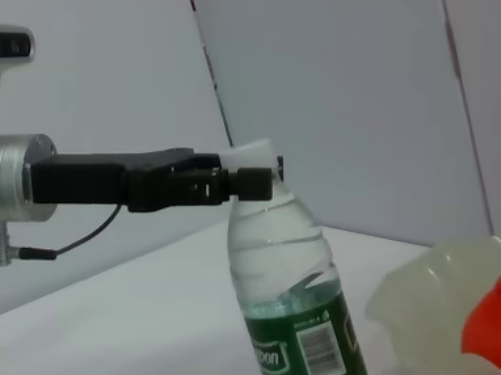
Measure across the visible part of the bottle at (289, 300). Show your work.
True span ≈ 5.8 cm
Opposite edges: (244, 315), (340, 285)
Span in the image = sqrt((340 - 244)^2 + (315 - 285)^2) = 101 px
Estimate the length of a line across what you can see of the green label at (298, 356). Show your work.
True span ≈ 5.7 cm
Opposite edges: (261, 368), (356, 339)
Span in the image = sqrt((356 - 261)^2 + (368 - 339)^2) = 99 px
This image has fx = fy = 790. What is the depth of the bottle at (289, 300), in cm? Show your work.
Distance from the camera = focal length * true span / span in the image = 790 * 5.8 / 101 = 45.4 cm
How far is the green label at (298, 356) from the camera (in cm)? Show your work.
Distance from the camera = focal length * true span / span in the image = 790 * 5.7 / 99 = 45.5 cm
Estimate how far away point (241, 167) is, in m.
0.46
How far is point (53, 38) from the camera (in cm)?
93.5
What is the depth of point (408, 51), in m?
0.70
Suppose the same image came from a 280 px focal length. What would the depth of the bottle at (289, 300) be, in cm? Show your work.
Distance from the camera = focal length * true span / span in the image = 280 * 5.8 / 101 = 16.1 cm
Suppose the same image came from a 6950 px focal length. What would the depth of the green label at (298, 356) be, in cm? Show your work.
Distance from the camera = focal length * true span / span in the image = 6950 * 5.7 / 99 = 400.2 cm
